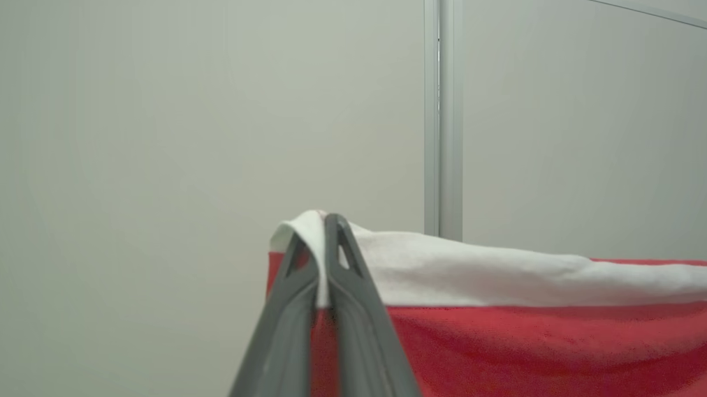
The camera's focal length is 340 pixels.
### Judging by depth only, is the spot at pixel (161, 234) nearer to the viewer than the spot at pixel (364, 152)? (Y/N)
Y

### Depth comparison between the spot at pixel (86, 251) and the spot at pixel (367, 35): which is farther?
the spot at pixel (367, 35)

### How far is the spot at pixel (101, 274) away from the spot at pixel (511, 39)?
0.800 m

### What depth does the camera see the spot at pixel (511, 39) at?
0.675 m

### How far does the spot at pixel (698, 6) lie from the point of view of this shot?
0.807 m

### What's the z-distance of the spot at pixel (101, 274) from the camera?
0.436 m

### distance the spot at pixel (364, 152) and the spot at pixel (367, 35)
0.201 m

